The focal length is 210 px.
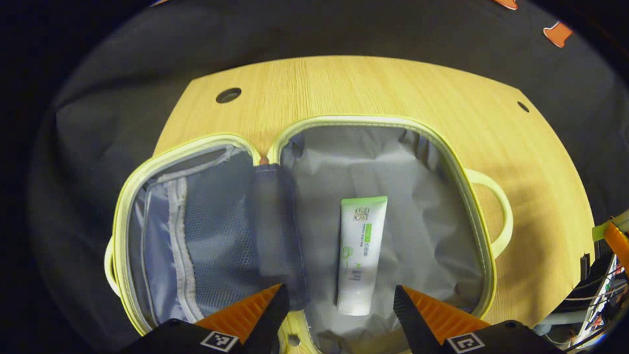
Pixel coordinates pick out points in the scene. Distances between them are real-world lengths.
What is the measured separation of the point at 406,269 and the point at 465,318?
16.8cm

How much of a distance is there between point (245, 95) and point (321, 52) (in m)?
0.240

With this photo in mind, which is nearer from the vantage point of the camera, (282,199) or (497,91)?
(282,199)

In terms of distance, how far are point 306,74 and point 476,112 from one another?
1.381 ft

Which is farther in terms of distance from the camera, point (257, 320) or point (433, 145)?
point (433, 145)

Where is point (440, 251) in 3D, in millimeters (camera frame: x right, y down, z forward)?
(166, 108, 225)

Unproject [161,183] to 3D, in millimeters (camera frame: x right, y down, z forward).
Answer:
(-236, 1, 261)

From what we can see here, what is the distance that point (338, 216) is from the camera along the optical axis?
262mm

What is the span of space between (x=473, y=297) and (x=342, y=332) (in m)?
0.167

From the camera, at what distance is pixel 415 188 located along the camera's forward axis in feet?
0.909

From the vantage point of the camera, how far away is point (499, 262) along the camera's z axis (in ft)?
0.695

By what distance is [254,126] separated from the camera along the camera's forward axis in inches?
14.38

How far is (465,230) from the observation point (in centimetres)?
20.1

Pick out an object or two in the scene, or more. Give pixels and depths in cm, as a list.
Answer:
- pale-yellow suitcase [382,124]: 26.6 cm
- white-and-green tube [359,255]: 19.9 cm
- wooden table [382,87]: 41.3 cm

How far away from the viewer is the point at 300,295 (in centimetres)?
16.1

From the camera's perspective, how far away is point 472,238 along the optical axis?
7.38 inches

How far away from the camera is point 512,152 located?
1.051 feet

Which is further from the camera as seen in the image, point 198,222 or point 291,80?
point 291,80
